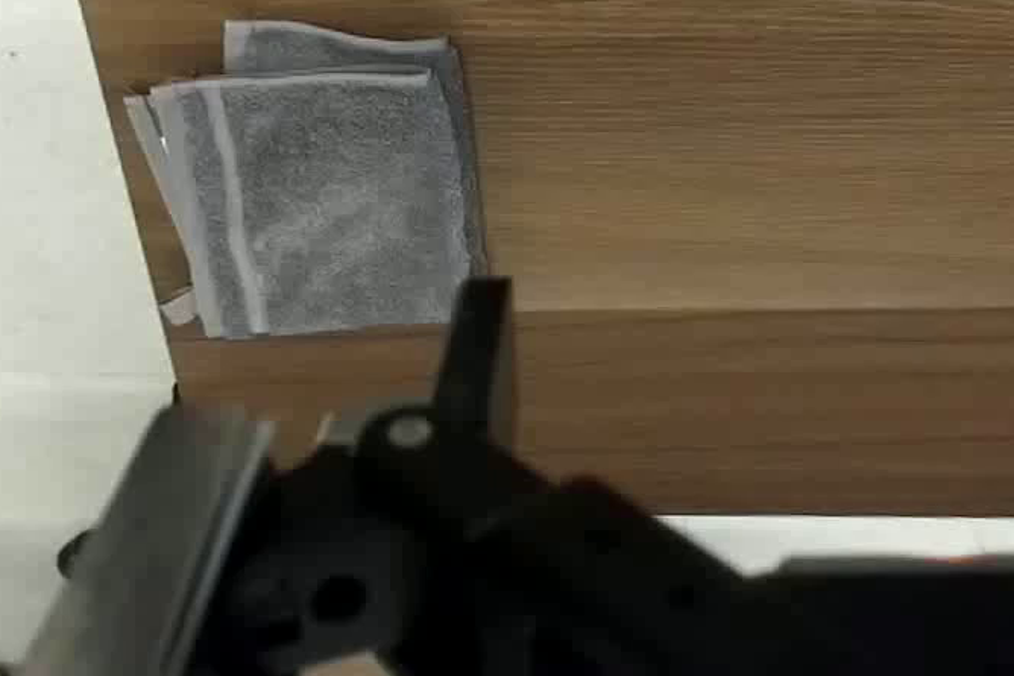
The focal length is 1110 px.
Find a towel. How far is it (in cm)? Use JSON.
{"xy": [345, 196], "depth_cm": 60.3}
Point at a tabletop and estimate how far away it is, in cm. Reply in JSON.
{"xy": [846, 69], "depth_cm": 59.2}
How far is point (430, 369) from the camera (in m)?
0.703
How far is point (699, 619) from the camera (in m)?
0.081
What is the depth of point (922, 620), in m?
0.089
